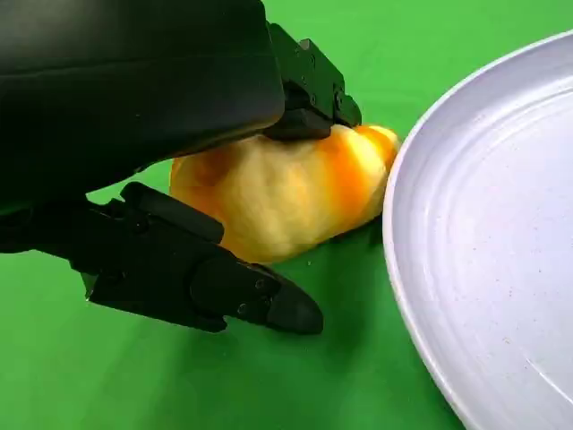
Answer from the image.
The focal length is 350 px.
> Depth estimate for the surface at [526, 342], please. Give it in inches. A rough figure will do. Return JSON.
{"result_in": 4}
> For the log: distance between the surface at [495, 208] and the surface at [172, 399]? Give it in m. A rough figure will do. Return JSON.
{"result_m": 0.14}
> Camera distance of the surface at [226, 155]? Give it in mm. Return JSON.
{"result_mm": 116}
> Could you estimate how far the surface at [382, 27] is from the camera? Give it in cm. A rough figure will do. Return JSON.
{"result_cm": 24}
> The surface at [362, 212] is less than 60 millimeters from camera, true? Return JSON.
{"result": false}
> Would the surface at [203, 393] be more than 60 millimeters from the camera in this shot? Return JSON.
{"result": true}
